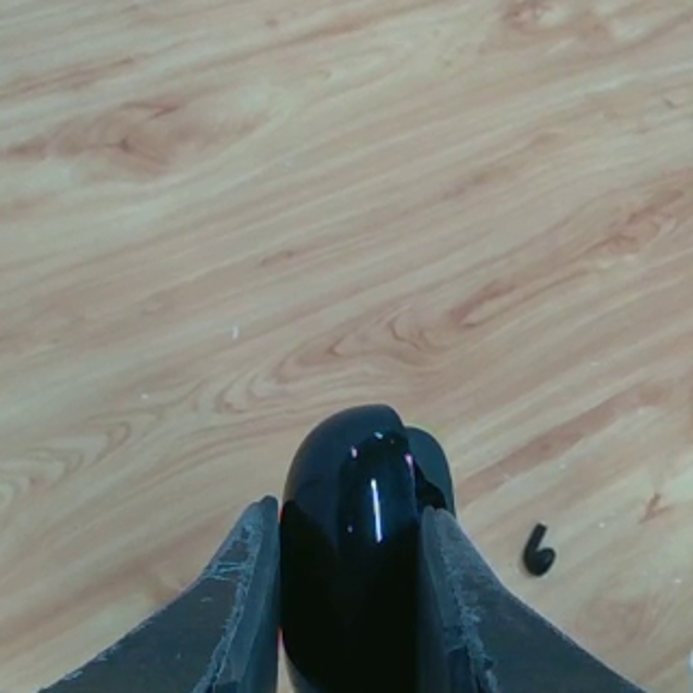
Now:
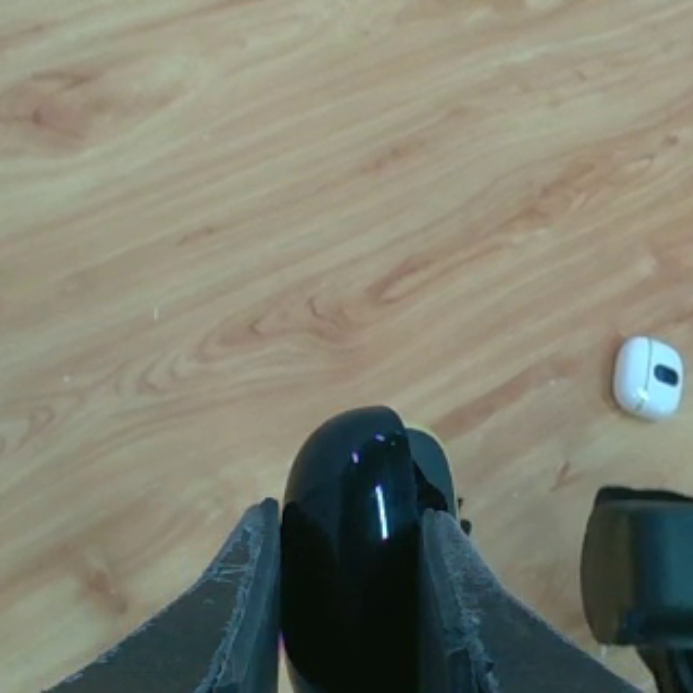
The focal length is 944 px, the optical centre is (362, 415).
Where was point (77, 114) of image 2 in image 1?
[163, 141]
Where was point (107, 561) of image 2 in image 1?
[178, 578]
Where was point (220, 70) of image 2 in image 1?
[304, 99]
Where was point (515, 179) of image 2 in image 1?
[602, 205]
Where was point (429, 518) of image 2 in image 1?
on the gripper
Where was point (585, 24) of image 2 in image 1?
[673, 53]
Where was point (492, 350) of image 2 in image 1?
[577, 376]
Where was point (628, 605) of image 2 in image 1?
moved
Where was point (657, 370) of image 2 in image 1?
out of view
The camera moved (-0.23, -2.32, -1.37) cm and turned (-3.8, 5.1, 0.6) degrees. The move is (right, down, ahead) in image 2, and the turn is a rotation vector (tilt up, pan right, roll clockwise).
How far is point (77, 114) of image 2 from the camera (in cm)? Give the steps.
Same point in image 1: (163, 141)
Lens distortion: small
Corrected for the turn = (163, 141) rotated by (3.8, -5.1, -0.6) degrees = (64, 67)
Disparity in y = 67 − 114 = -47 px
Pixels from centre = 67 − 415 = -348 px
Depth = (focal length × move down − pixels from centre × move ahead) / disparity = (944 × (-2.32) − (-348) × (-1.37)) / (-47) = (-2190.08 − 476.76) / (-47) = -2666.84 / (-47) = 56.7 cm
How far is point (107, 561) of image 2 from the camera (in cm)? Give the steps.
Same point in image 1: (178, 578)
Lens distortion: small
Corrected for the turn = (178, 578) rotated by (3.8, -5.1, -0.6) degrees = (93, 519)
Disparity in y = 519 − 561 = -42 px
Pixels from centre = 519 − 415 = 104 px
Depth = (focal length × move down − pixels from centre × move ahead) / disparity = (944 × (-2.32) − 104 × (-1.37)) / (-42) = (-2190.08 − (-142.48)) / (-42) = -2047.6 / (-42) = 48.8 cm
